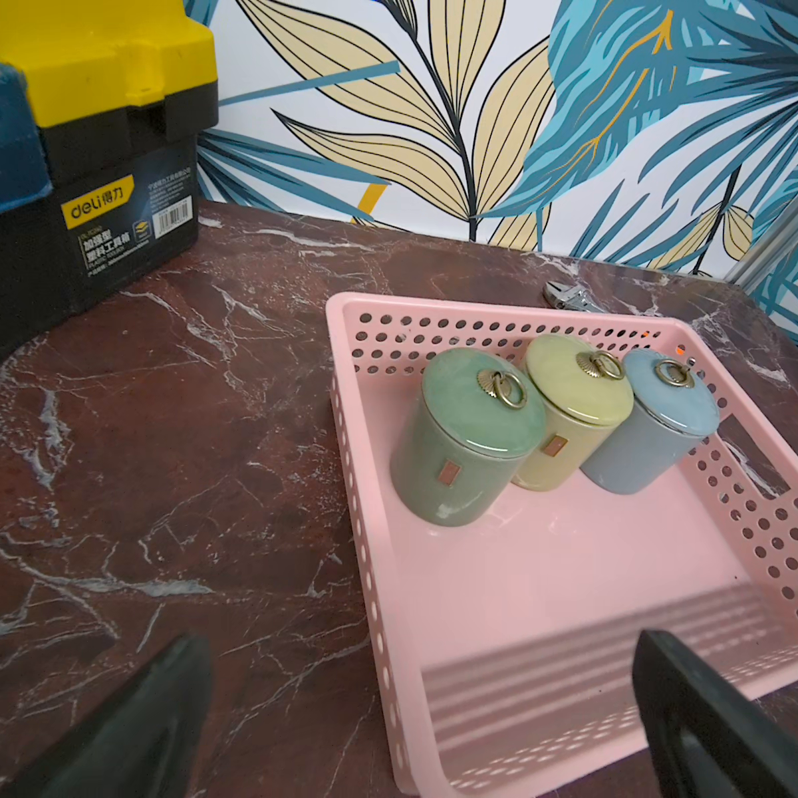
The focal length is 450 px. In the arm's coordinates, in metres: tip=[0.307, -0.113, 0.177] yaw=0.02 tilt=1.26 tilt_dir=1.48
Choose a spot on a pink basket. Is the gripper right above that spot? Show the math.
Pink basket: at (513, 605)
Where the gripper would land: (306, 762)
Offset right in the picture: about 0.117 m
Offset up in the picture: about 0.079 m
Picture right, in the arm's axes = (cos(yaw), sin(yaw)) = (cos(0.02), sin(0.02)) = (1.000, 0.020)
Picture up, in the arm's axes = (-sin(yaw), cos(yaw)) = (-0.020, 1.000)
Move = offset right * picture right + offset up * picture up = 0.117 * (1.000, 0.020) + 0.079 * (-0.020, 1.000) = (0.115, 0.081) m
Goal = tip + move = (0.307, -0.113) + (0.115, 0.081) = (0.422, -0.032) m
Distance to move = sqrt(0.115^2 + 0.081^2) = 0.141 m
Lined up (within 0.02 m)? 0.141 >= 0.02, so no
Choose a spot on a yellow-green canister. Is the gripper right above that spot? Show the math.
Yellow-green canister: at (575, 375)
Where the gripper would land: (306, 762)
Offset right in the picture: about 0.130 m
Offset up in the picture: about 0.185 m
Picture right, in the arm's axes = (cos(yaw), sin(yaw)) = (cos(0.02), sin(0.02)) = (1.000, 0.020)
Picture up, in the arm's axes = (-sin(yaw), cos(yaw)) = (-0.020, 1.000)
Move = offset right * picture right + offset up * picture up = 0.130 * (1.000, 0.020) + 0.185 * (-0.020, 1.000) = (0.126, 0.188) m
Goal = tip + move = (0.307, -0.113) + (0.126, 0.188) = (0.433, 0.075) m
Distance to move = sqrt(0.126^2 + 0.188^2) = 0.226 m
Lined up (within 0.02 m)? 0.226 >= 0.02, so no
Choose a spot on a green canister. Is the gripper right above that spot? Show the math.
Green canister: at (477, 422)
Where the gripper would land: (306, 762)
Offset right in the picture: about 0.058 m
Offset up in the picture: about 0.133 m
Picture right, in the arm's axes = (cos(yaw), sin(yaw)) = (cos(0.02), sin(0.02)) = (1.000, 0.020)
Picture up, in the arm's axes = (-sin(yaw), cos(yaw)) = (-0.020, 1.000)
Move = offset right * picture right + offset up * picture up = 0.058 * (1.000, 0.020) + 0.133 * (-0.020, 1.000) = (0.055, 0.134) m
Goal = tip + move = (0.307, -0.113) + (0.055, 0.134) = (0.362, 0.021) m
Distance to move = sqrt(0.055^2 + 0.134^2) = 0.145 m
Lined up (within 0.02 m)? 0.145 >= 0.02, so no
